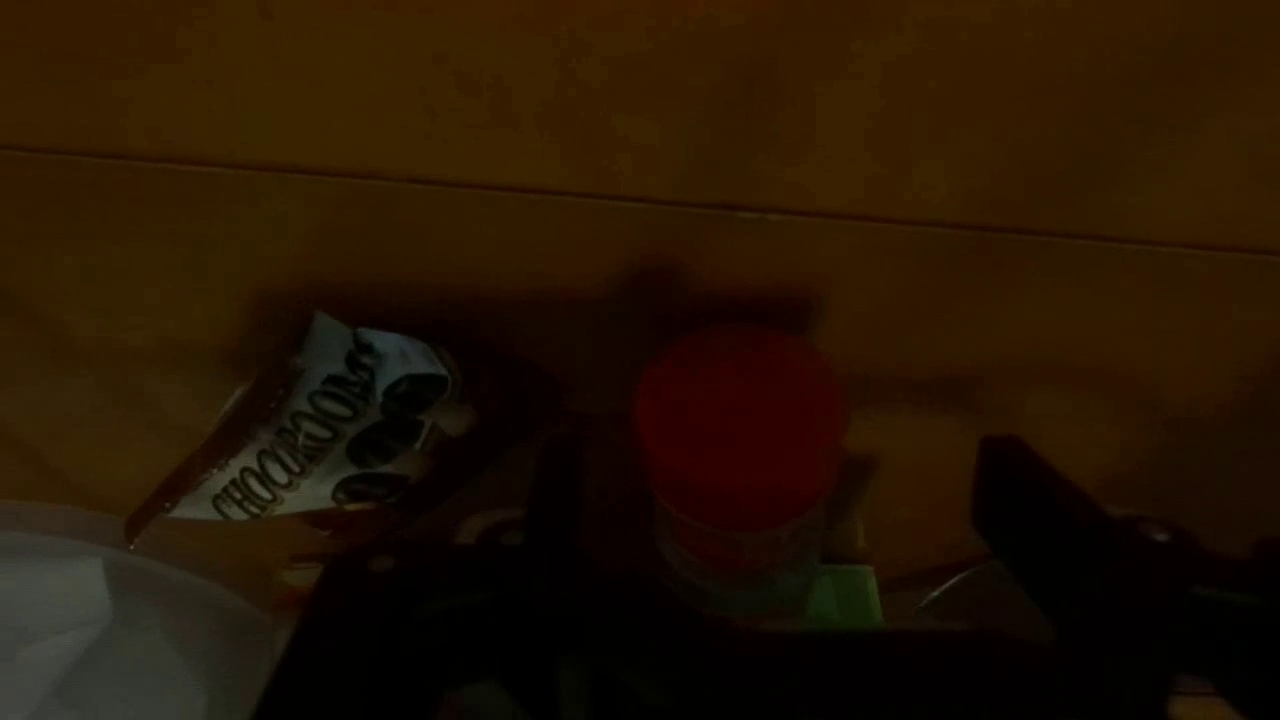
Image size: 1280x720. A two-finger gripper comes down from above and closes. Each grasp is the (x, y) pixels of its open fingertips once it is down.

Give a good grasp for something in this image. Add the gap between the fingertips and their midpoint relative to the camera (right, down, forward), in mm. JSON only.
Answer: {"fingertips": [[200, 350], [483, 484]], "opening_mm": 90, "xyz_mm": [-84, 17, 215]}

